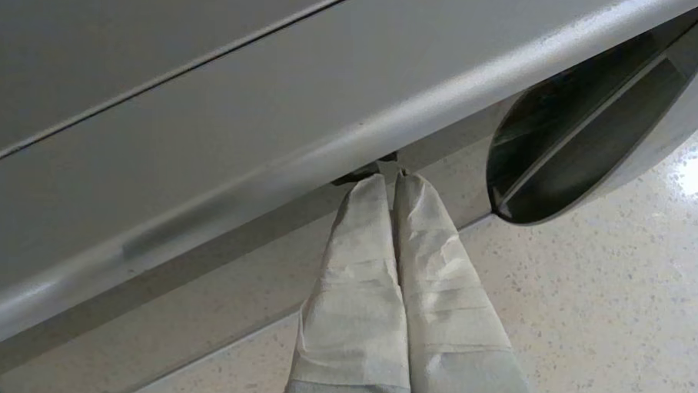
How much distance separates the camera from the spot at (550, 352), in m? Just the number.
0.338
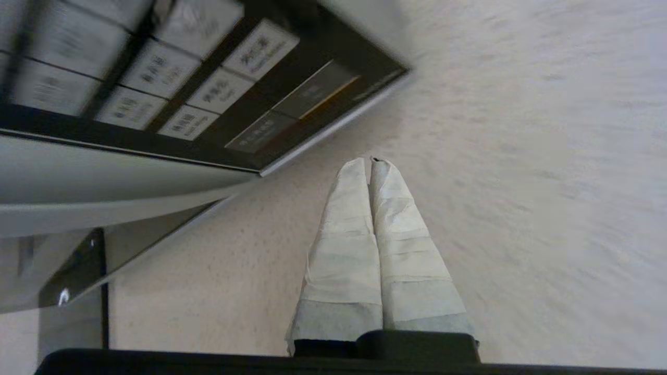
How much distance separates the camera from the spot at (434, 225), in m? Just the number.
0.148
